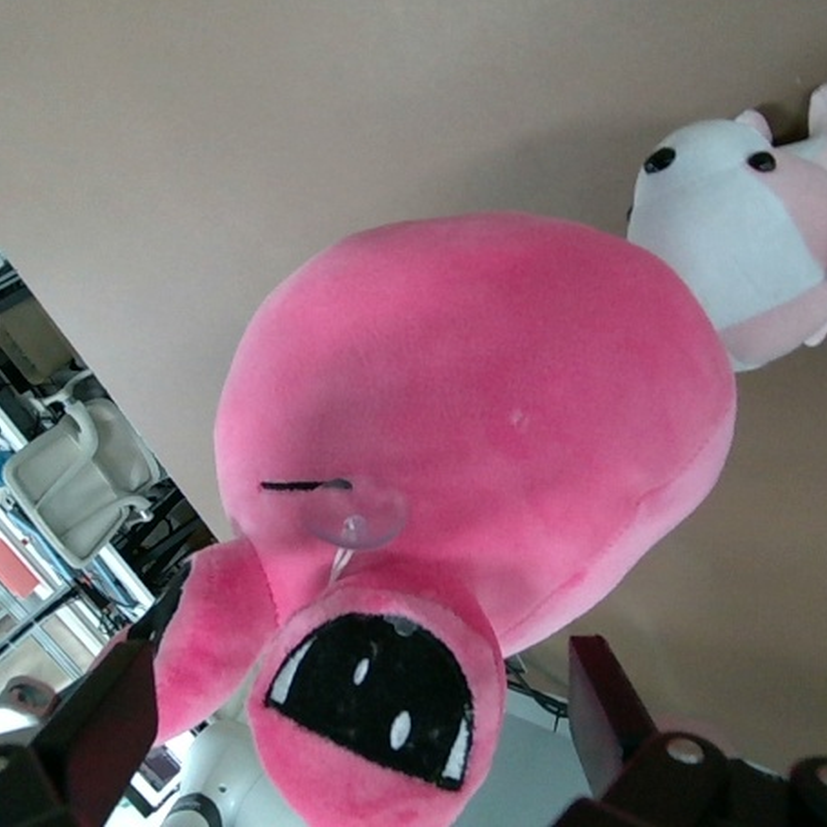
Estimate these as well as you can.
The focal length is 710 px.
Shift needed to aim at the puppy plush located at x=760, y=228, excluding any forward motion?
right: 6.2 inches, then up: 4.5 inches
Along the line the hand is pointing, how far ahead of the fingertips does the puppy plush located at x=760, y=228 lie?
5.5 inches
